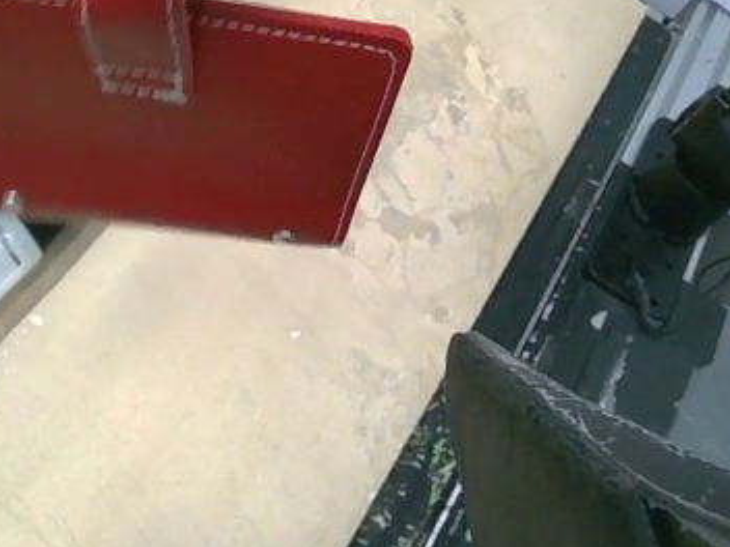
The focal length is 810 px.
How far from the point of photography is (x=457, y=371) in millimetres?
145

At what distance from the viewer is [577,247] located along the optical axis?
0.651 metres

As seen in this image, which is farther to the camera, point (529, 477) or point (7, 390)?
point (7, 390)

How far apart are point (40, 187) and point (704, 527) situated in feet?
0.481

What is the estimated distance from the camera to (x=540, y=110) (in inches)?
27.94

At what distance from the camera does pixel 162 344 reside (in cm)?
50.1

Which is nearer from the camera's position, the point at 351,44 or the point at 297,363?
the point at 351,44

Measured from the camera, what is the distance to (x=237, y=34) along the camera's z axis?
0.484ft

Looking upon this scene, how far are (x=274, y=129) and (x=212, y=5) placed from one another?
2.9cm

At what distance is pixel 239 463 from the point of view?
487 millimetres

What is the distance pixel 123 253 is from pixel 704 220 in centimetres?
43.4

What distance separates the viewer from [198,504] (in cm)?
46.8

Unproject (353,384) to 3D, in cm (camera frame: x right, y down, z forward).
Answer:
(-0.9, 7.2, 53.6)

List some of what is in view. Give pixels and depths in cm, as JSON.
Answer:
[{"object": "red wallet", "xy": [212, 137], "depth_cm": 16.3}]

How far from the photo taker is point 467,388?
0.140 meters

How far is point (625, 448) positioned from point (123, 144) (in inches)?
4.50

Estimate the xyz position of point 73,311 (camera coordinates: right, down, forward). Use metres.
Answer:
(-0.182, 0.024, 0.489)

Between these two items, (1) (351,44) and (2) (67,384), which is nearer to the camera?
(1) (351,44)
